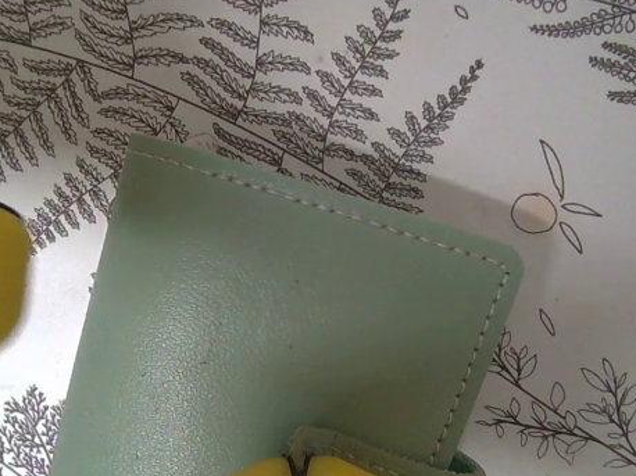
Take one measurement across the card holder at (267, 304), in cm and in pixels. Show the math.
Physical size ≈ 8.1 cm
Edge pixels: (74, 371), (479, 469)
Size in pixels = √((479 - 74)² + (469 - 371)²) = 417 px
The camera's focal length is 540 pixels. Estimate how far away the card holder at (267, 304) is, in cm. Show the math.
Depth = focal length × physical size / size in pixels = 540 × 8.1 / 417 = 10.5 cm
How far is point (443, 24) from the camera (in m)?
0.103
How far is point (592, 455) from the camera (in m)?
0.107
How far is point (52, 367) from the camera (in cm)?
12.5
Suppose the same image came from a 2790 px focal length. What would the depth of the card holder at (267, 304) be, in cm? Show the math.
Depth = focal length × physical size / size in pixels = 2790 × 8.1 / 417 = 54.2 cm
